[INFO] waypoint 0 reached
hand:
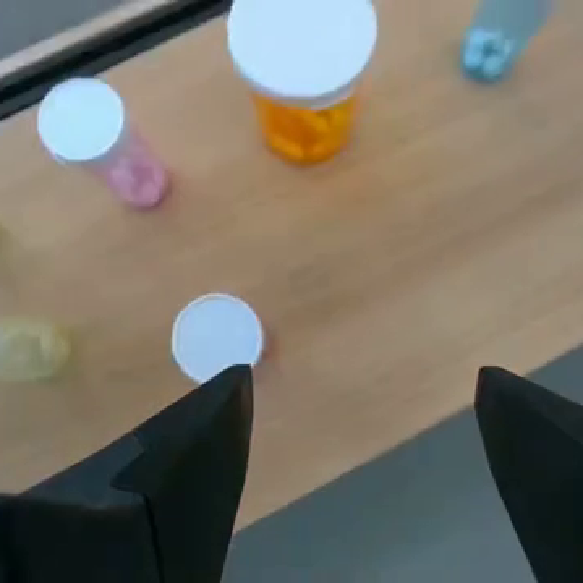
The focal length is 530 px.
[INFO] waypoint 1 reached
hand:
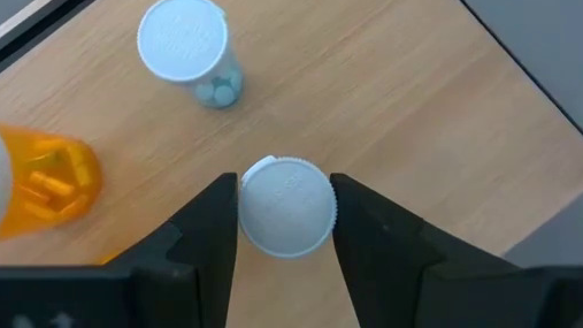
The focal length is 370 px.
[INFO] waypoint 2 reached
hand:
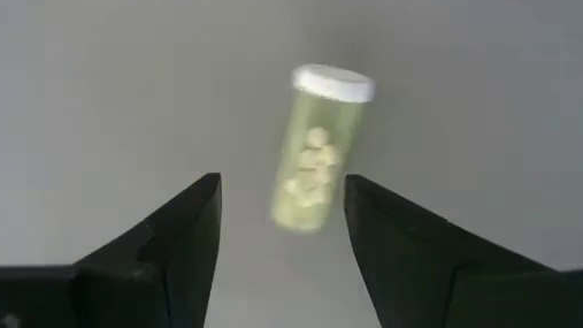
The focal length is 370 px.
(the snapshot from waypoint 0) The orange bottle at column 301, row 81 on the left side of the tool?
Yes

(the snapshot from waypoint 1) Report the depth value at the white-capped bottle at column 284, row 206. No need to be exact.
4in

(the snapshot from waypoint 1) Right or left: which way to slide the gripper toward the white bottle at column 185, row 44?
Left

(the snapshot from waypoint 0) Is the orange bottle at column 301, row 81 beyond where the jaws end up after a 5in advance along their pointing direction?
No

